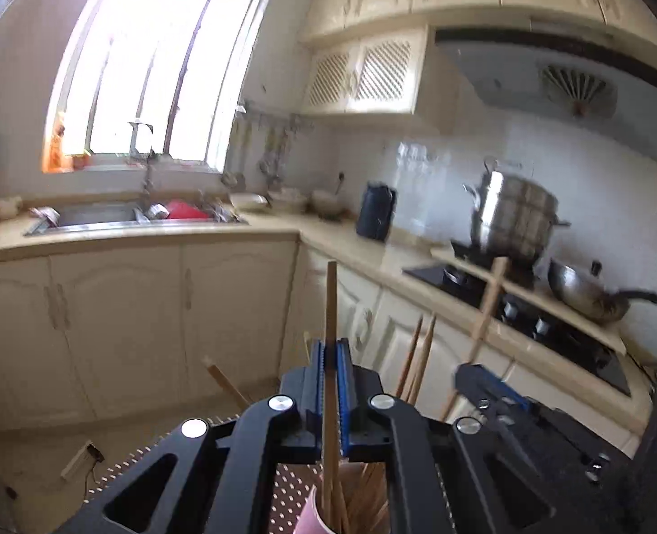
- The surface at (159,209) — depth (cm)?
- It's about 87.6 centimetres away.
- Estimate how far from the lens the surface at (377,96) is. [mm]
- About 1036 millimetres from the camera.
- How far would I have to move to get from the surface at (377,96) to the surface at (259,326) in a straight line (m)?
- I get 1.100 metres.
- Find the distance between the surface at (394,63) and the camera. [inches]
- It's 37.0 inches away.
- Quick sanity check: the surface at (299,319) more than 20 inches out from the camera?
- yes
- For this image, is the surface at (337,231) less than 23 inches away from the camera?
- no
